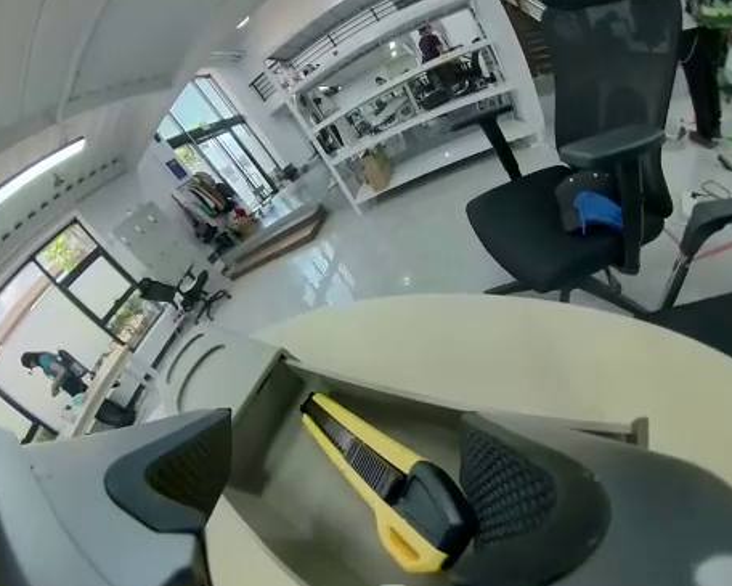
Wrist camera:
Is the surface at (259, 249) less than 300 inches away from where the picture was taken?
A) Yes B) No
A) Yes
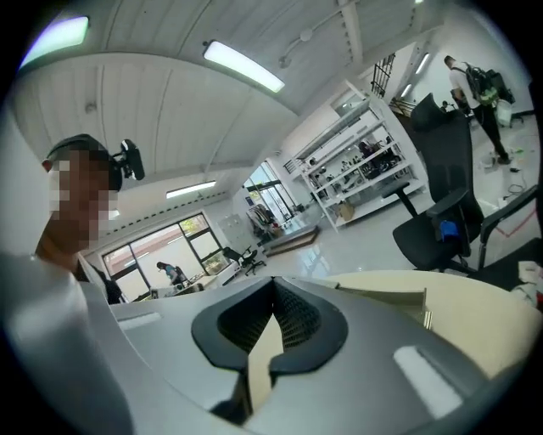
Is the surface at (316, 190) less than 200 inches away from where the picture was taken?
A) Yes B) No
A) Yes
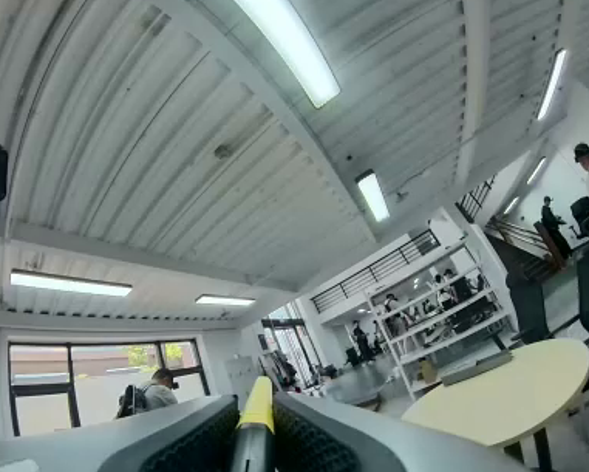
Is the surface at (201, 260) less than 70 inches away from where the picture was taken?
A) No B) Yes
A) No
